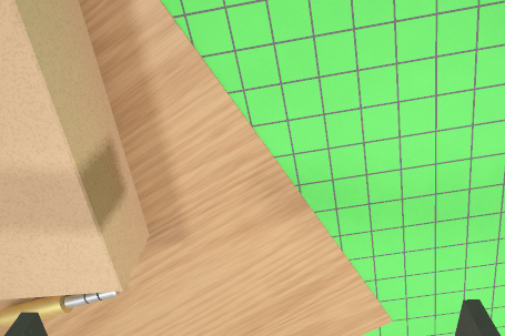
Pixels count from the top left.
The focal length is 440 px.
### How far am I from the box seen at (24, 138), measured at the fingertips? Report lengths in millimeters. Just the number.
103

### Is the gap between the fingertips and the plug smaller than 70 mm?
No.

